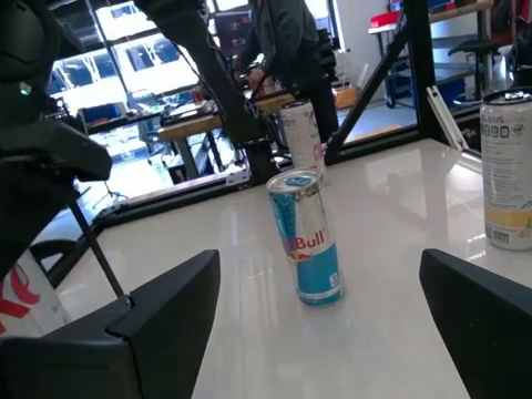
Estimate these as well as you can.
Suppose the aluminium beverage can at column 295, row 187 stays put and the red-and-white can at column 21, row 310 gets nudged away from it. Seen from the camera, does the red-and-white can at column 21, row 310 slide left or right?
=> Left
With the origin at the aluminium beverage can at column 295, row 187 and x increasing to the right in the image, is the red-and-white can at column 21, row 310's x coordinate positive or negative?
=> Negative
